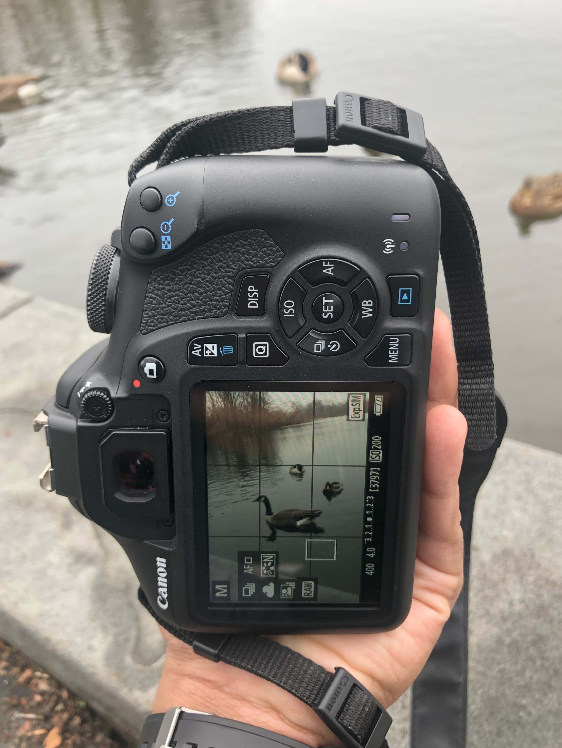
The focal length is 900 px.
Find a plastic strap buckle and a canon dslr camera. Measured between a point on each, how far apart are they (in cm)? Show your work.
Plastic strap buckle: at (376, 135), depth ≈ 24.3 cm
Canon dslr camera: at (263, 382), depth ≈ 24.5 cm
Gap in the image plane ≈ 7.3 cm
Depth gap = 24.5 - 24.3 = 0.2 cm
Distance = sqrt(gap in the image plane^2 + depth gap^2) = sqrt(7.3^2 + 0.2^2) = 7.3 cm
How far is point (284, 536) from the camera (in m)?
0.263
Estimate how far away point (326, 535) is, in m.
0.263
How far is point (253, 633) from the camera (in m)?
0.270
